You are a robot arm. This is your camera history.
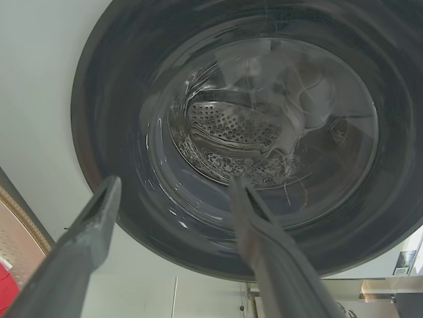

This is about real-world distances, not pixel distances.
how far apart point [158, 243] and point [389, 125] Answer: Just about 36.9 centimeters.
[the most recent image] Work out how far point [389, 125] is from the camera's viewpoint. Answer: Roughly 34.5 centimeters.
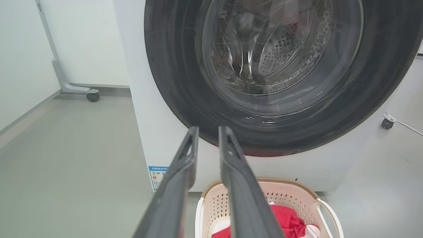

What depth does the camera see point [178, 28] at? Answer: Somewhere near 31.8 centimeters.
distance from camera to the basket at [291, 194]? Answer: Somewhere near 49.9 centimeters.
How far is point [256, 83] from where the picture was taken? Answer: Roughly 43.8 centimeters.
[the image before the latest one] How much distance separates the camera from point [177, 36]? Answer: That's 31.4 centimeters.
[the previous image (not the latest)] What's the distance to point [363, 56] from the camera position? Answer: 30.7 centimeters, roughly.
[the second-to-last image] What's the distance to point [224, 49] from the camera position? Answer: The camera is 33.4 centimeters from point [224, 49].
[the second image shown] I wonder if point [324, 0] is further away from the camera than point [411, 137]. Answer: No
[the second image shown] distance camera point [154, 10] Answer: It's roughly 29.5 centimeters from the lens.
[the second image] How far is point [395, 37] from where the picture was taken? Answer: Around 33.5 centimeters.
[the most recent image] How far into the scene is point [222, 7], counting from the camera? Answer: The depth is 32.9 centimeters.
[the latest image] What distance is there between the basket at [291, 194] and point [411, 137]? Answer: Looks like 101.3 centimeters.
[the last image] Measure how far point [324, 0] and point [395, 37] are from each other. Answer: Straight line: 14.4 centimeters.
